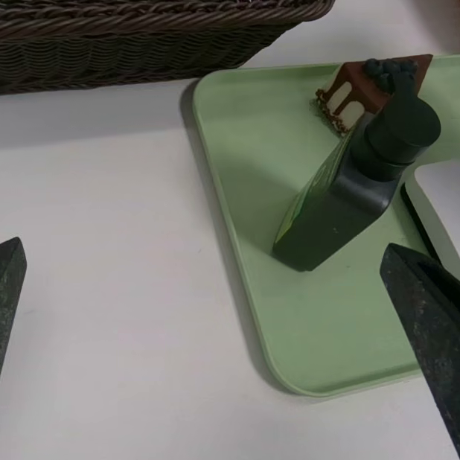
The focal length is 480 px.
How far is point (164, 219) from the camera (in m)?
0.354
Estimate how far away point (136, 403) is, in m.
0.304
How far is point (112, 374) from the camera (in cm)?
30.9
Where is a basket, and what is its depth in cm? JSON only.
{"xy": [21, 45], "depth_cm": 30.4}
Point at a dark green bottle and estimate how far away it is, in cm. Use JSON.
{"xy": [342, 202], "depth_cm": 26.8}
